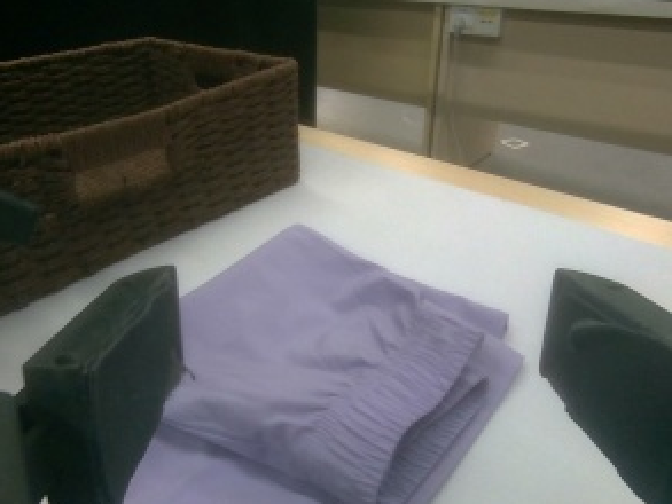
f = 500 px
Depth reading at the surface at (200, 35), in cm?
~122.6 cm
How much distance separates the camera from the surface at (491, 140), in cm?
~234.4 cm
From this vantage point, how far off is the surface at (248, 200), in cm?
~48.2 cm
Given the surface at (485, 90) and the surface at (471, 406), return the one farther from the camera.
the surface at (485, 90)
